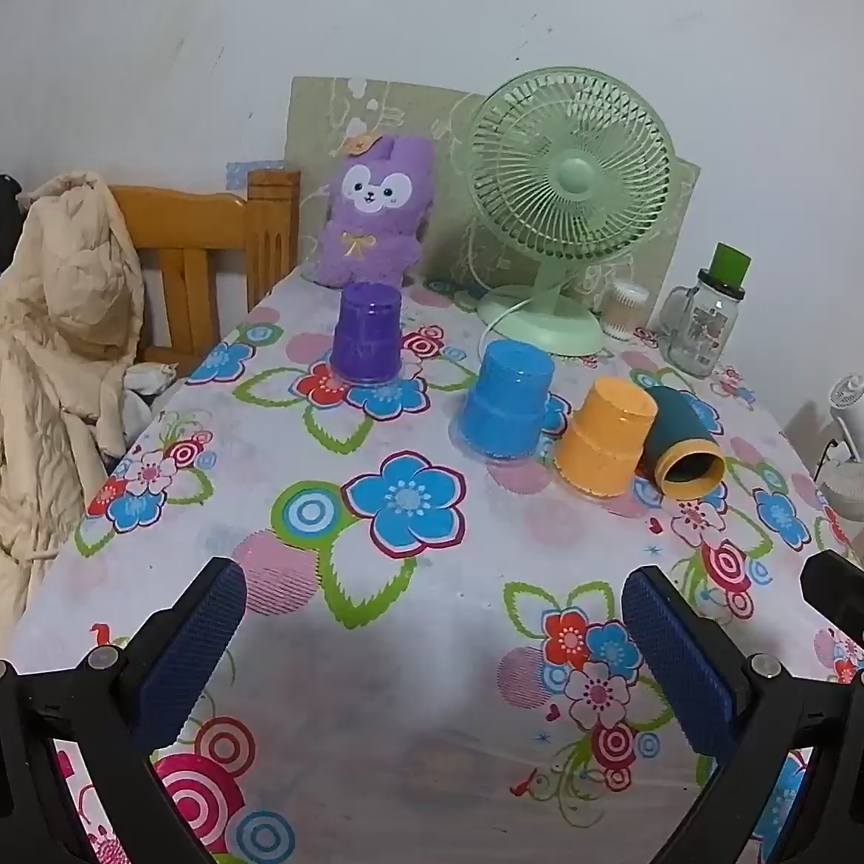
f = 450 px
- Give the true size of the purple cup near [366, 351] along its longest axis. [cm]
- Approximately 9.2 cm.
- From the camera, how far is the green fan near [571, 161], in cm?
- Looks like 35.3 cm.
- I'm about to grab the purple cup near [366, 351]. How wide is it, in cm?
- Close to 5.8 cm.
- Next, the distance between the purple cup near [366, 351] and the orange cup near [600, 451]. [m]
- Roughly 0.210 m in a straight line.
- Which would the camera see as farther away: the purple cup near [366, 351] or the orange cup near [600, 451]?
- The purple cup is farther.
